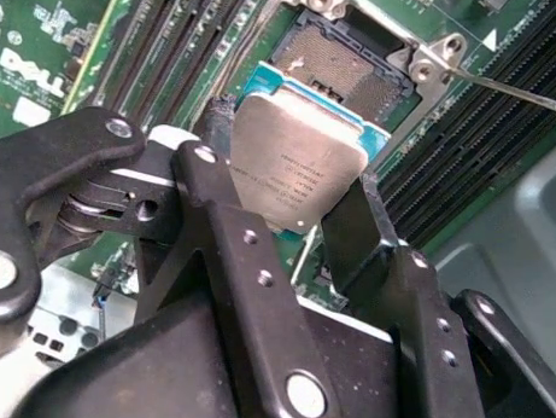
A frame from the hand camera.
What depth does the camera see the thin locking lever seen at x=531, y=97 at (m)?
0.138 m

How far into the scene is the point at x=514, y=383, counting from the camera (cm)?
10.2 cm

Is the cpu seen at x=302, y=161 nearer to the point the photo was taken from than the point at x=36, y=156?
Nope

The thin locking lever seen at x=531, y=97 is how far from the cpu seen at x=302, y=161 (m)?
0.068 m

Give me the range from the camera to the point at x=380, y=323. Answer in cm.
10.7 cm

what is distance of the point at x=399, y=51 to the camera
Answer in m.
0.172 m

